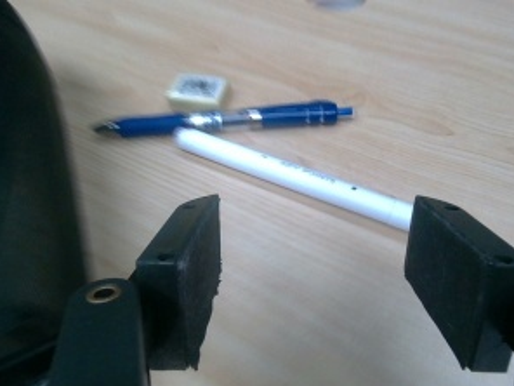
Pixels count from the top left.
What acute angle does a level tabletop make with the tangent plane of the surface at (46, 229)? 63 deg.
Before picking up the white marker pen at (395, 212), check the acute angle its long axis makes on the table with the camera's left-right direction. 27 deg.
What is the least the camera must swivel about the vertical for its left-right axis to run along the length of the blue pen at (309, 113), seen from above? 2 deg.
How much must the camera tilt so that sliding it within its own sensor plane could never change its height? 35 deg.
